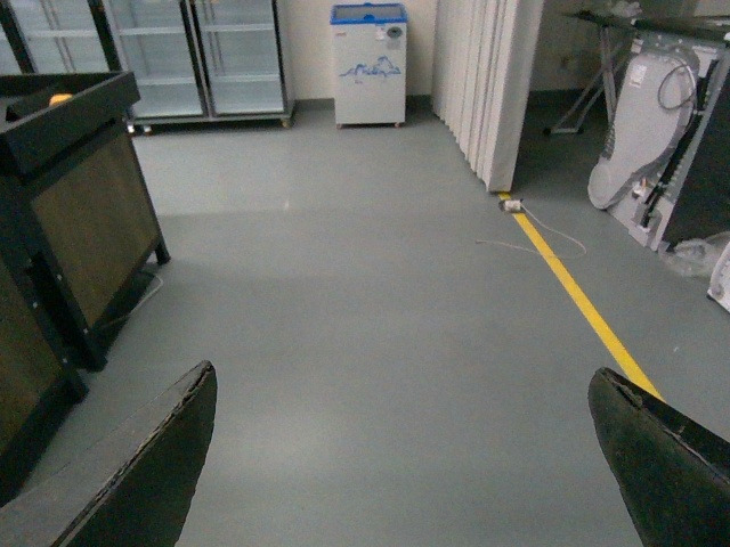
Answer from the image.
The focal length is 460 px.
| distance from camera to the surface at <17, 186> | 37.9 in. |
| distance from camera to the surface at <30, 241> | 39.0 in. |
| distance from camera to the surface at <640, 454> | 3.3 in. |
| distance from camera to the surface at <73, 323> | 43.8 in. |
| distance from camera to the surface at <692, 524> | 2.9 in. |
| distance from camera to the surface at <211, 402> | 3.8 in. |
